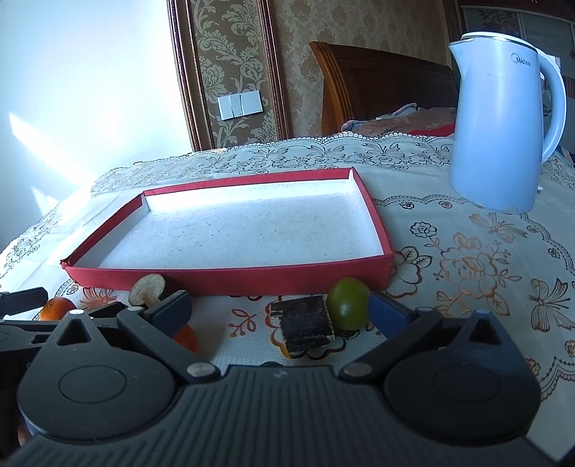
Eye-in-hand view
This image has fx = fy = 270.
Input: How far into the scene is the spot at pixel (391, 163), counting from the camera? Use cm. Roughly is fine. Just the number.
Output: 43
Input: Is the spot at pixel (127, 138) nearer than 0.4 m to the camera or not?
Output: nope
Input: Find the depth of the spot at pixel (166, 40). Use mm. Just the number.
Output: 690
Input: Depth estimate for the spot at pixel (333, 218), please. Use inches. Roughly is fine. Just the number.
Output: 11
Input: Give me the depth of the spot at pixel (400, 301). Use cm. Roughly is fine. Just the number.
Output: 18
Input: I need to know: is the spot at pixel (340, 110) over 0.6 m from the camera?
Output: yep
